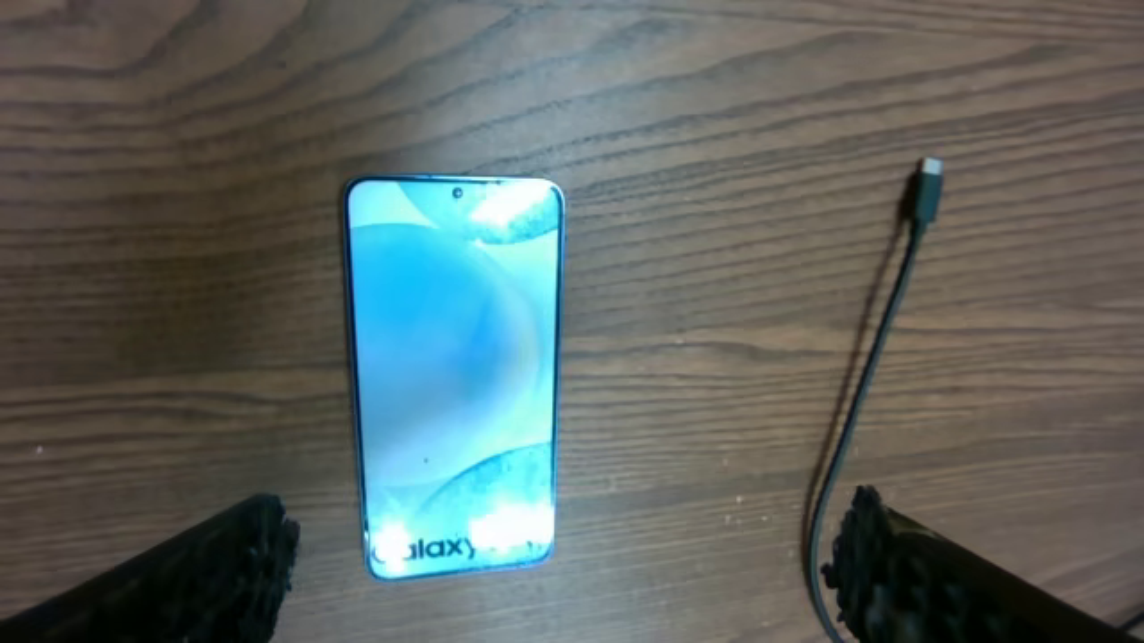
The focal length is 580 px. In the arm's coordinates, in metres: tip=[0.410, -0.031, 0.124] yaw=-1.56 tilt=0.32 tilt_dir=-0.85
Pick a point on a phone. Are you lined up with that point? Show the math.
Phone: pixel (454, 238)
Going straight down, the gripper lands at: (487, 332)
Gap right in the image ≈ -0.010 m
Gap up in the image ≈ 0.034 m
Image right, in the arm's axes = (cos(yaw), sin(yaw)) = (cos(-1.56), sin(-1.56)) = (0.011, -1.000)
Image up, in the arm's axes = (-sin(yaw), cos(yaw)) = (1.000, 0.011)
Move = gap right * image right + gap up * image up = -0.010 * (0.011, -1.000) + 0.034 * (1.000, 0.011) = (0.034, 0.010) m
Goal = tip + move = (0.410, -0.031) + (0.034, 0.010) = (0.444, -0.021) m
Distance to move = sqrt(0.034^2 + 0.010^2) = 0.035 m
Lined up (within 0.02 m)? 0.035 >= 0.02, so no
